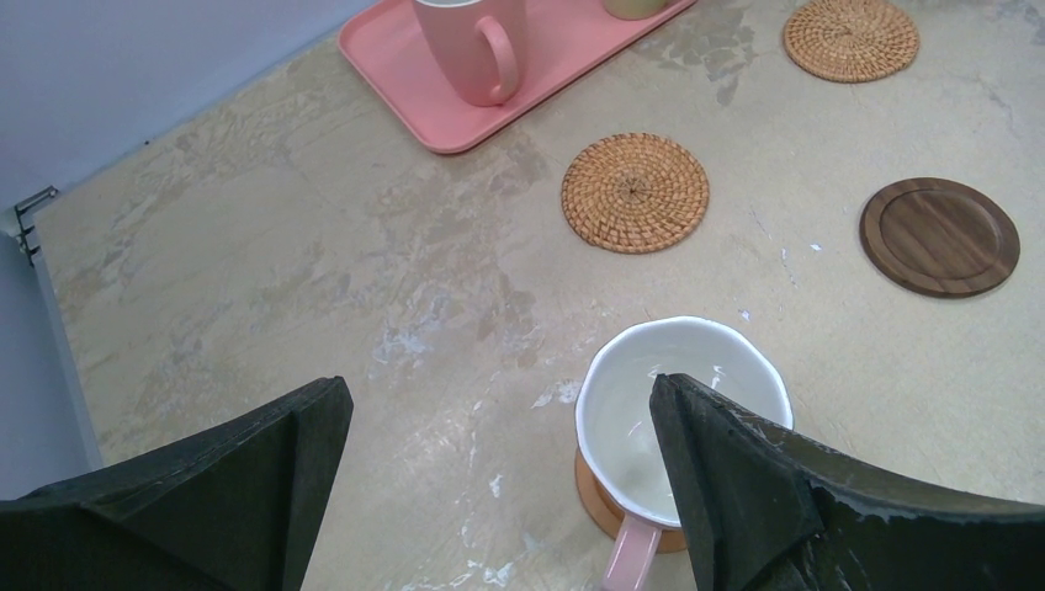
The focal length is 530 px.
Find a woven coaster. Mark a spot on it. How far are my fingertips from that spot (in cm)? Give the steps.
Where the fingertips would meet: pixel (502, 390), depth ≈ 14.8 cm
Woven coaster: pixel (636, 179), depth ≈ 39.6 cm
Ahead = object depth - fingertip depth = 39.6 - 14.8 = 24.8 cm
Right of the fingertips ≈ 8.7 cm
Down from the fingertips ≈ -11.6 cm
Straight-line distance = sqrt(ahead^2 + right^2 + down^2) = sqrt(24.8^2 + 8.7^2 + (-11.6)^2) = 28.7 cm
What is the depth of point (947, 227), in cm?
34.3
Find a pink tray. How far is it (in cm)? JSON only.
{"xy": [578, 36], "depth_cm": 47.4}
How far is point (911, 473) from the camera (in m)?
0.289
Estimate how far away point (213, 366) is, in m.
0.387
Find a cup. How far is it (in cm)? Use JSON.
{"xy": [473, 30], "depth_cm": 37.0}
